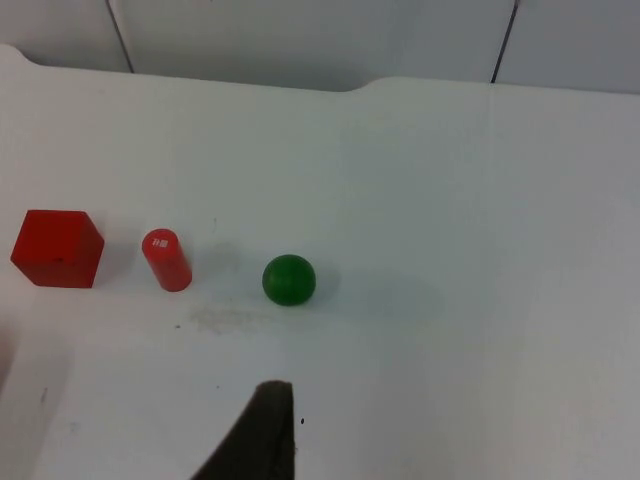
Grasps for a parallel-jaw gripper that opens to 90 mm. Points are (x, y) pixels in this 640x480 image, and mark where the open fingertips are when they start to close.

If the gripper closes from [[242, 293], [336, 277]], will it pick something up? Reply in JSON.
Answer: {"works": true}

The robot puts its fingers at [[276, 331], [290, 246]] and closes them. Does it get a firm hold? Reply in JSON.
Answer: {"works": true}

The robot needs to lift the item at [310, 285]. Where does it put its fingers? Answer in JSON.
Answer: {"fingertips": [[253, 286], [327, 289]]}

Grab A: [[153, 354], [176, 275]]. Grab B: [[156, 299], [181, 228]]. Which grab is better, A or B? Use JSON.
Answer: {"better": "B", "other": "finger_hits_object"}

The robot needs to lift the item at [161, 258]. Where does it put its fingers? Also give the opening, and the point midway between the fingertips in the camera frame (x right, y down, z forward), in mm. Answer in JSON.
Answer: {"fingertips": [[138, 275], [197, 251]], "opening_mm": 51, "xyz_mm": [-125, 5, 507]}

